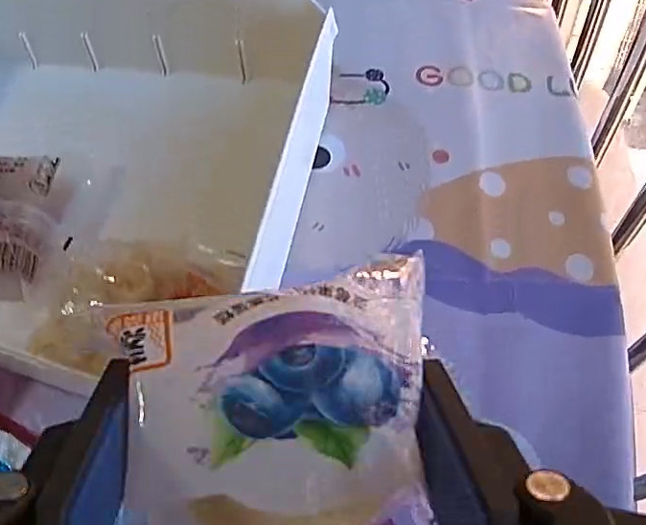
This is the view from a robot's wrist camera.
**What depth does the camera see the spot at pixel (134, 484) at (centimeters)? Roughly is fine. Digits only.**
10

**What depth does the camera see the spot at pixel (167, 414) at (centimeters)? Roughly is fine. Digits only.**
10

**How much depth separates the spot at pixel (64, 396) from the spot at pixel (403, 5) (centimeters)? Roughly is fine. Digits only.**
14

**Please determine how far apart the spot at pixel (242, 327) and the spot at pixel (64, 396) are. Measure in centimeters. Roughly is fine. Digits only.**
22

